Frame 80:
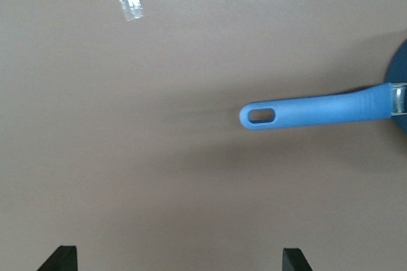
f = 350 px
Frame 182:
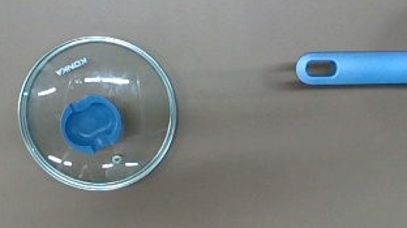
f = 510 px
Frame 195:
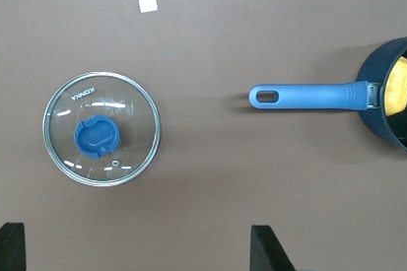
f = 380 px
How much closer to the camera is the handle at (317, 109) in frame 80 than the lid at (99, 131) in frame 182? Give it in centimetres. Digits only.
15.1
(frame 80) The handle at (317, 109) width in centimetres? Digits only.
3.0
